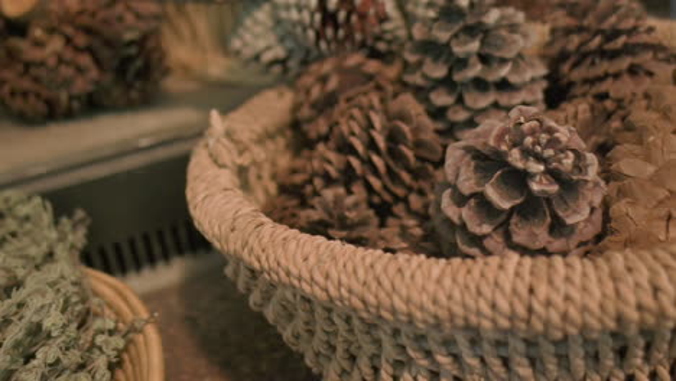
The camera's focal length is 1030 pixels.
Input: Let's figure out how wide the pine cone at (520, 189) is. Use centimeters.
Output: 7.0 centimeters
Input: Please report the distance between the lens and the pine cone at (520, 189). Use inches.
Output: 16.9 inches
